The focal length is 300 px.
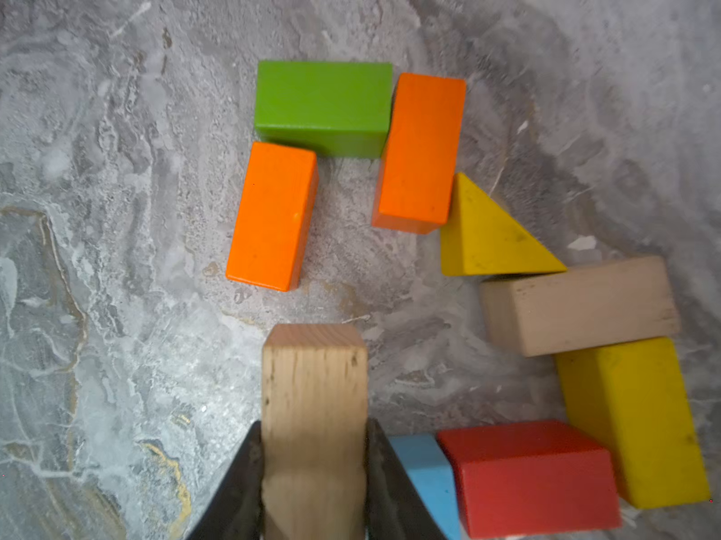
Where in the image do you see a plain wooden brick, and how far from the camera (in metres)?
[313, 374], 0.079 metres

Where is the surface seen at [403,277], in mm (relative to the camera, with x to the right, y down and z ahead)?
(20, 4, 159)

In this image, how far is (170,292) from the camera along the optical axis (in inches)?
5.88

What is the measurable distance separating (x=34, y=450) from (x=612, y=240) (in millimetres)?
317

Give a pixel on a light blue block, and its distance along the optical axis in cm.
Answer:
(426, 472), 12.9 cm

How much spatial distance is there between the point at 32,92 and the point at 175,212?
0.112 m

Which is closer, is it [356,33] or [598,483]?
[598,483]

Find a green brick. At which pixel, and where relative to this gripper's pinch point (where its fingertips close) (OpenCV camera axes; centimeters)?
(322,107), offset (-0.4, -11.6, 3.5)

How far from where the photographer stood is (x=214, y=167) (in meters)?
0.155

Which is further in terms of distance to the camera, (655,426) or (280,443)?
(655,426)

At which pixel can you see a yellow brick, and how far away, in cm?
(632, 420), 13.6 cm

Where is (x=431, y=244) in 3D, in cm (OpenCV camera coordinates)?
(3.5, -1.2, 16.1)

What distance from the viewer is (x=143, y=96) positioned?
15.3 cm

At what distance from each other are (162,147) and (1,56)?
0.116 meters

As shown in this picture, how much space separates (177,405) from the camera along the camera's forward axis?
0.483 ft

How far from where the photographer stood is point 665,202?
6.72 inches

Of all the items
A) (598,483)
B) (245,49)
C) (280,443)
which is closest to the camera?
(280,443)

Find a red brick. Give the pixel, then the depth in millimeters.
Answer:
(528, 481), 132 millimeters

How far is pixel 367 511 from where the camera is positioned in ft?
0.278

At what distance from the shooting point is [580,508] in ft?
0.439

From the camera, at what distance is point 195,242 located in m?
0.152

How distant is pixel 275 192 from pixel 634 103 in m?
0.184

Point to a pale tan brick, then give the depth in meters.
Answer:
(578, 304), 0.135 meters
